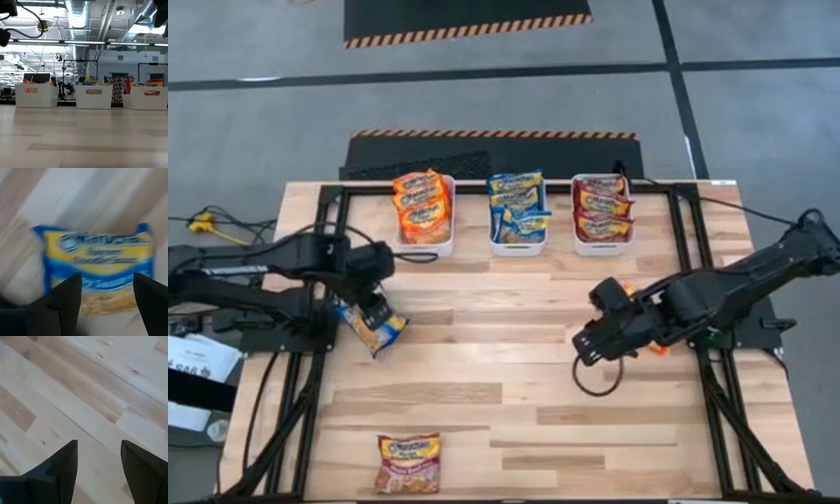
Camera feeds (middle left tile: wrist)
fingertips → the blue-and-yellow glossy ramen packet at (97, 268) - 0.052 m
